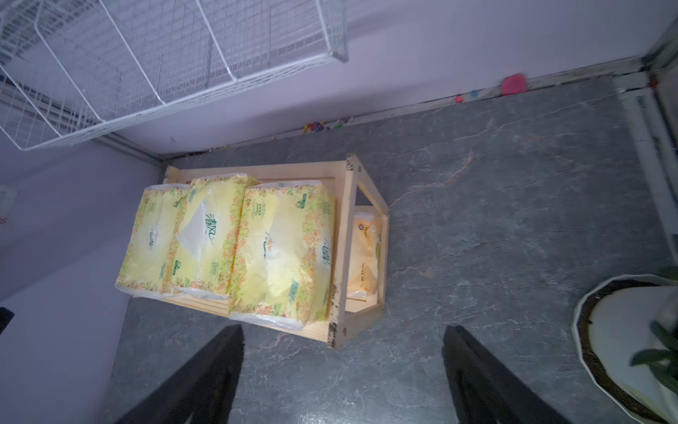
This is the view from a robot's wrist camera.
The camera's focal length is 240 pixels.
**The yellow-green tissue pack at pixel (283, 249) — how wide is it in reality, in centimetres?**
About 10.0 centimetres, judging by the image.

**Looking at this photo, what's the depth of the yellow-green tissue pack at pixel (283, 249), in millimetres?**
Around 219 millimetres.

